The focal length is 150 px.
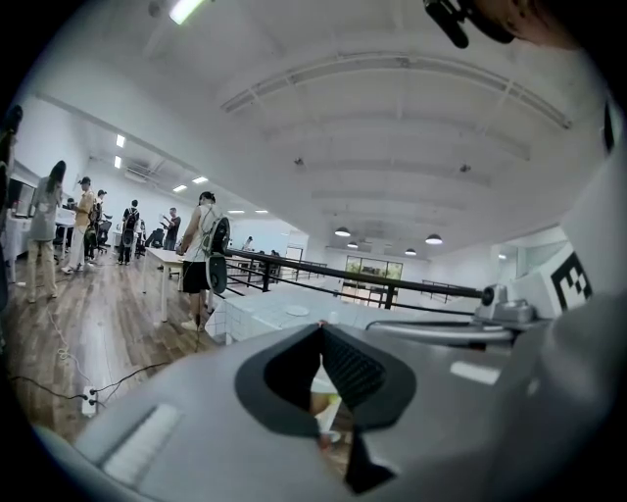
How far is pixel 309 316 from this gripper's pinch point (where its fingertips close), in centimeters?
73.7

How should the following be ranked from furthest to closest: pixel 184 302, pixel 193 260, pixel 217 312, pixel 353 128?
pixel 353 128 → pixel 184 302 → pixel 193 260 → pixel 217 312

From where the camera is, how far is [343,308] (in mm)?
1022

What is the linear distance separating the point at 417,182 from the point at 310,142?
283.3 centimetres

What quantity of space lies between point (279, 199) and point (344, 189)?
1993 mm

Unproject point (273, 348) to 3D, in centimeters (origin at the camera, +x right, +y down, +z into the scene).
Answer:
(-2.2, 5.0, 6.5)

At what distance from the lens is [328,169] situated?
3.55 meters

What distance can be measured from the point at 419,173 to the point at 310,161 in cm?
268.5

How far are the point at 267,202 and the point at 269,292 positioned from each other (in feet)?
9.16

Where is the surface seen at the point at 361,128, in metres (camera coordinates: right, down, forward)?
(0.819, -2.224, 2.206)

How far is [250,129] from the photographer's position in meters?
2.32

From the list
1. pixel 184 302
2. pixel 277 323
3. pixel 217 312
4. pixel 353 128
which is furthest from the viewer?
pixel 353 128

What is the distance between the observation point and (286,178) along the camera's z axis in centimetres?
364.3

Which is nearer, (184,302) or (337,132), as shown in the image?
(184,302)

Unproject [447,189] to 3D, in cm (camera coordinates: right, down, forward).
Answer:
(340.7, -157.8, 297.3)

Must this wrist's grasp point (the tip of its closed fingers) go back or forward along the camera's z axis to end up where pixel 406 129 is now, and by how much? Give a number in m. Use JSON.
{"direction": "forward", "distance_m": 1.833}

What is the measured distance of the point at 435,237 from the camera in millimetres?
3598

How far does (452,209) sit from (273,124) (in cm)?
526.6

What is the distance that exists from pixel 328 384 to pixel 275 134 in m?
3.72

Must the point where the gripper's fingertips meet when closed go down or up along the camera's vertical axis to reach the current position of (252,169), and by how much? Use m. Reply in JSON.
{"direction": "up", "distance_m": 1.714}

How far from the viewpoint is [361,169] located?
3.30 m

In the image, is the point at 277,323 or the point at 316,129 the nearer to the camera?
the point at 277,323

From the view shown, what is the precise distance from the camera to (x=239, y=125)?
2098 mm

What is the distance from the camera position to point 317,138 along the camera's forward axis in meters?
2.62

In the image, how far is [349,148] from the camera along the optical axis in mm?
2762

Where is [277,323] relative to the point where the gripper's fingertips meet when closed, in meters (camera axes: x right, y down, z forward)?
(-0.186, 0.277, 0.501)

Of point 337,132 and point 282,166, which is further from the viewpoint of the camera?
point 282,166
